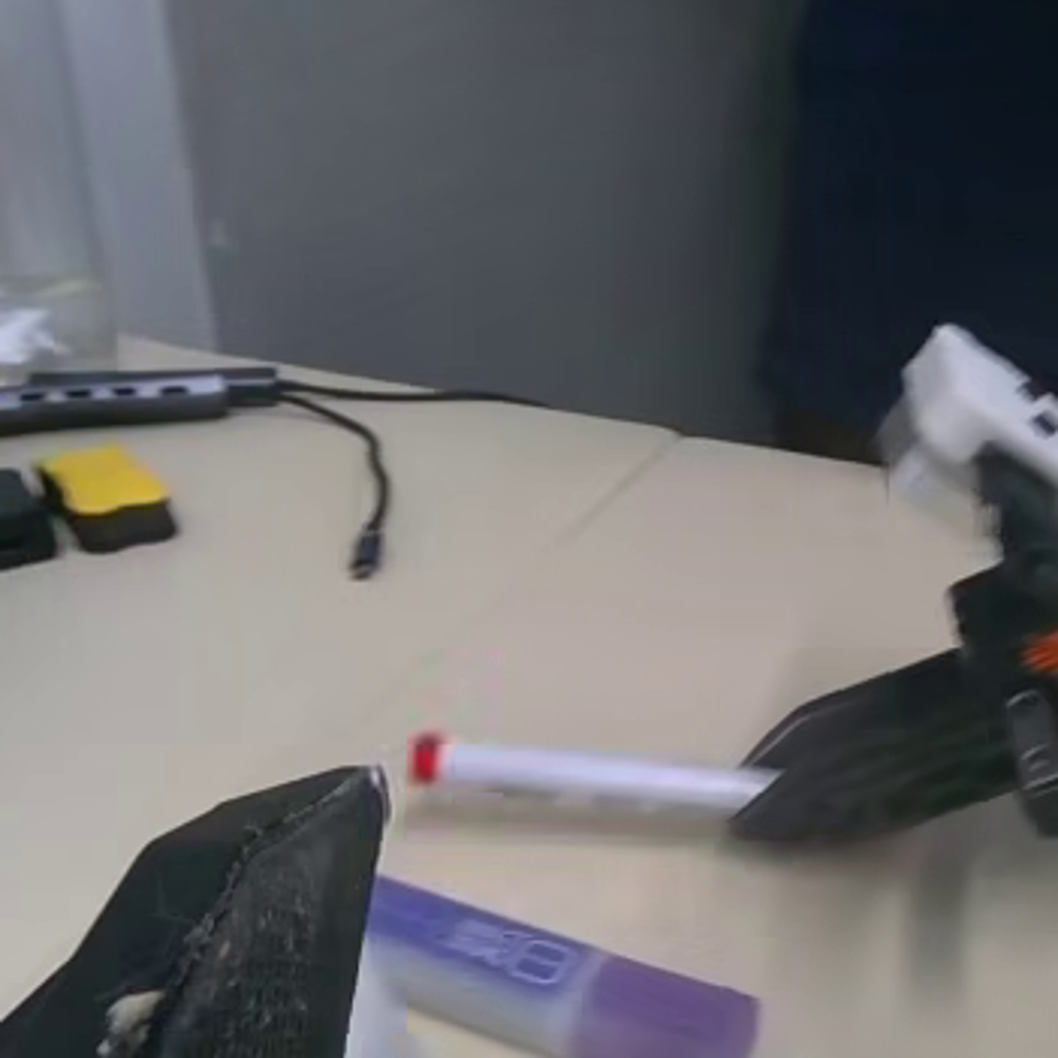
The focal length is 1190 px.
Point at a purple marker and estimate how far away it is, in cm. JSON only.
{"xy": [652, 1029], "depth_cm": 23.8}
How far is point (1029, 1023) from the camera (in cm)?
26.2
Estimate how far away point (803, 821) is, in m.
0.299
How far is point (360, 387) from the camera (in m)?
0.629
